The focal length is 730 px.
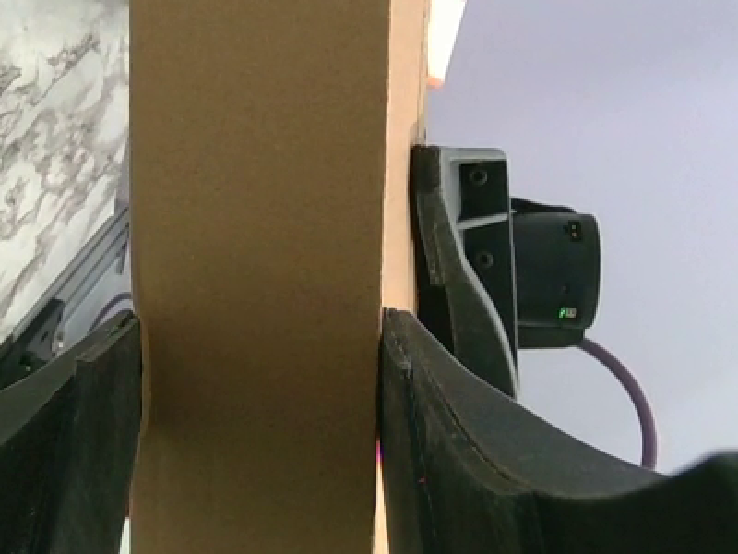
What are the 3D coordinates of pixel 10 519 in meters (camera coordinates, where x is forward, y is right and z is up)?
(0.069, -0.035, -0.024)

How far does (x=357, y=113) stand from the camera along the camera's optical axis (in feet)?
0.397

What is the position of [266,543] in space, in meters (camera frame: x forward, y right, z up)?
(0.134, -0.019, -0.049)

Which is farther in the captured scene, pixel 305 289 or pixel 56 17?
pixel 56 17

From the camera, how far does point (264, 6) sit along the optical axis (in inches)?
4.67

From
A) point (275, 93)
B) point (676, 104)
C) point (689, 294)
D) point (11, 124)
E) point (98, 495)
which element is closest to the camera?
point (98, 495)

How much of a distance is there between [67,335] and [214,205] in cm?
61.4

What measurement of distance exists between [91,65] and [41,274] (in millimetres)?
169

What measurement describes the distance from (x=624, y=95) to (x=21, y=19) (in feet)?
1.917

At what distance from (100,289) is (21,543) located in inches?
28.91

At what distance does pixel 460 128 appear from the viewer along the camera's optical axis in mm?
764

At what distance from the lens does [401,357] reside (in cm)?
11.5

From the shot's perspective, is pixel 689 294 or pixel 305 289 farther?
pixel 689 294

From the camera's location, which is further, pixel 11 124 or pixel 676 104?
pixel 676 104

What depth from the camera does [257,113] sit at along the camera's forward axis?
0.121 meters

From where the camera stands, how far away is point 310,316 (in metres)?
0.127

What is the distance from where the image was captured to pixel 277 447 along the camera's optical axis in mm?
131

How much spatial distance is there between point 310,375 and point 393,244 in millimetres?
32

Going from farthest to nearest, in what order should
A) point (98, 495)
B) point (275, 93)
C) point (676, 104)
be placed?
point (676, 104), point (275, 93), point (98, 495)

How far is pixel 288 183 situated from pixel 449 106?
2.156 ft

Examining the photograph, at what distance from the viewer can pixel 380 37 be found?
4.68 inches

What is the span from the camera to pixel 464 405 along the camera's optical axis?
9.6 cm

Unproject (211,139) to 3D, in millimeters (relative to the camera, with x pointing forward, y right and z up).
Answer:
(122, -27, 24)
